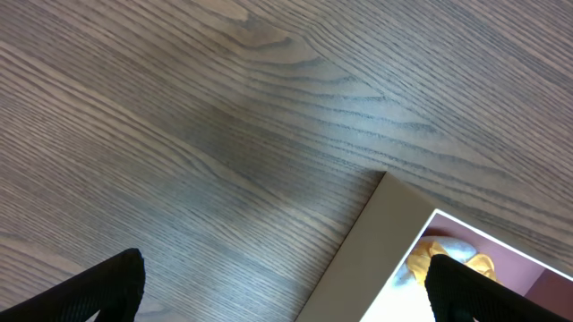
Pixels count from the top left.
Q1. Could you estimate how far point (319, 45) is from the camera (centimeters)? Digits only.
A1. 24.0

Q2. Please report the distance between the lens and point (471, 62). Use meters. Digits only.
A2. 0.243

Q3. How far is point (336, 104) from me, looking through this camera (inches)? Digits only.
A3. 9.8

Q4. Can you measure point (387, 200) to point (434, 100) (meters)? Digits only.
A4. 0.097

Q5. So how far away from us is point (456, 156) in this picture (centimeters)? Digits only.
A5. 25.9

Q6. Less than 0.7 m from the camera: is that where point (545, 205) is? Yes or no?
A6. Yes

